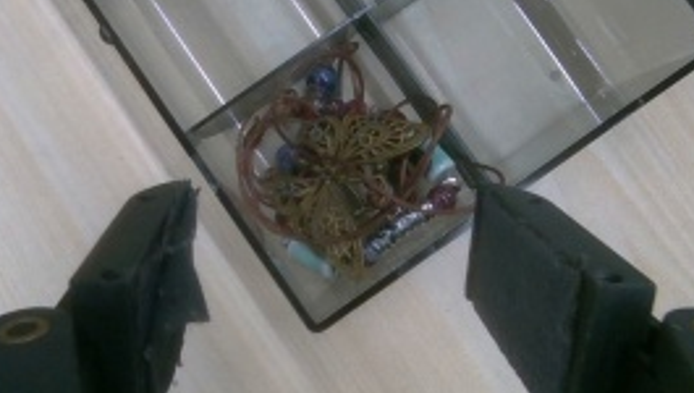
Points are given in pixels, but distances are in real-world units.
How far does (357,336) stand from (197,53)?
0.104 meters

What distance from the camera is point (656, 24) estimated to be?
0.192m

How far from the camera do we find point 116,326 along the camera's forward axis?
6.6 cm

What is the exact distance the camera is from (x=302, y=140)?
0.551ft

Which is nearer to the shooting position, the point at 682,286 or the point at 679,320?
the point at 679,320

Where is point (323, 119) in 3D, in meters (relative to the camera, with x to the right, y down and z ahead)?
(-0.007, -0.023, 0.168)

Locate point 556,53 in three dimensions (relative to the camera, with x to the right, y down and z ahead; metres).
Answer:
(0.066, -0.046, 0.190)

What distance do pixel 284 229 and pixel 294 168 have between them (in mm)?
18

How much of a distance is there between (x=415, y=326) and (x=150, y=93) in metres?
0.109

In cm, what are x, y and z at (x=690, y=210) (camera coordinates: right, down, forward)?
(10.9, 0.4, 19.6)

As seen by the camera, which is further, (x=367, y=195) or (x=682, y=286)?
(x=682, y=286)

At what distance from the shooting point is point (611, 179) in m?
0.194

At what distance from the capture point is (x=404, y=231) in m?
0.158

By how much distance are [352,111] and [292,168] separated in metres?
0.025

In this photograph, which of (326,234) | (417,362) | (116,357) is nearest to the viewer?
(116,357)

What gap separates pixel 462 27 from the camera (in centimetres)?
18.7

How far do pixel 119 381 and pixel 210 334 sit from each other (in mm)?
113

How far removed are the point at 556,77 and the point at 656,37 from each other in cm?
3.4

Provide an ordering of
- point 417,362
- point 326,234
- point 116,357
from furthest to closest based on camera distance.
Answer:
point 417,362 → point 326,234 → point 116,357

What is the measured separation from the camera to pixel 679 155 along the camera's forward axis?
196mm

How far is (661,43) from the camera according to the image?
192 millimetres

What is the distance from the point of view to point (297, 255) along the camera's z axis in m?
0.163

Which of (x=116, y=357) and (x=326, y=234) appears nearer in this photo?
(x=116, y=357)
